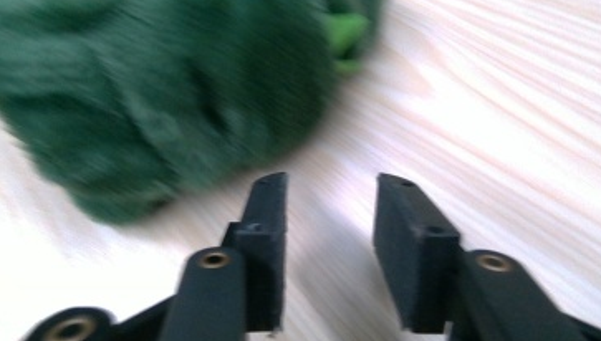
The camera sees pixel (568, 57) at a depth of 6.0 in.
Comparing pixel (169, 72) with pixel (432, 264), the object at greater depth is pixel (169, 72).
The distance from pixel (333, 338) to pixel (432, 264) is 2.0 in.
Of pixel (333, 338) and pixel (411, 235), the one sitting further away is pixel (333, 338).
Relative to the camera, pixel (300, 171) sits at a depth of 5.4 in.
